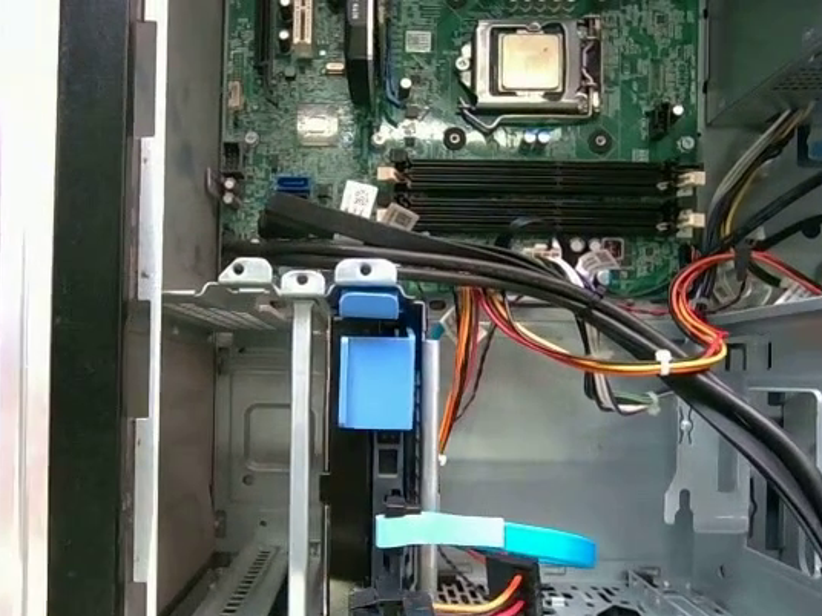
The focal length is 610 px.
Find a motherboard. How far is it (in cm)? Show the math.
Position in the image: (535, 121)
Edge pixels: (224, 148), (698, 148)
Apparent size = 698 - 224 = 474 px
Physical size ≈ 24.2 cm
Distance = focal length · physical size / apparent size = 610 · 24.2 / 474 = 31.1 cm
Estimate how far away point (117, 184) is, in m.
0.156
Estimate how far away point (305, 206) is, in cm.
25.0
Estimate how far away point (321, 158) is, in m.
0.313
